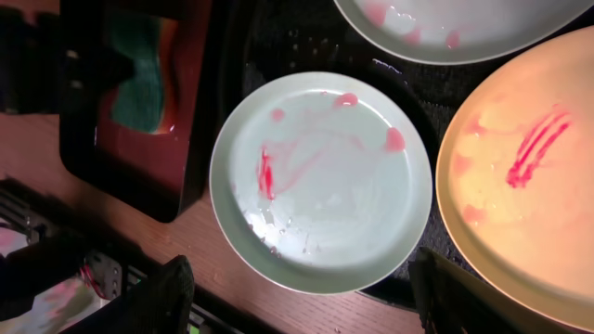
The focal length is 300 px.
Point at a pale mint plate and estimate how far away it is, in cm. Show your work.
Pixel: (320, 171)
Opposite edges: (210, 183), (431, 183)
Size in pixels = 431 - 210 = 221 px
Actual size ≈ 19.0 cm
Distance = focal length × actual size / size in pixels = 300 × 19.0 / 221 = 25.8 cm
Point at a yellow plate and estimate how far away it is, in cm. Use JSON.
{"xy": [518, 213], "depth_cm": 21.9}
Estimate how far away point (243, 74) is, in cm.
28.2
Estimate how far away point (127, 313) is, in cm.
6.2
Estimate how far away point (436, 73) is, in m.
0.224
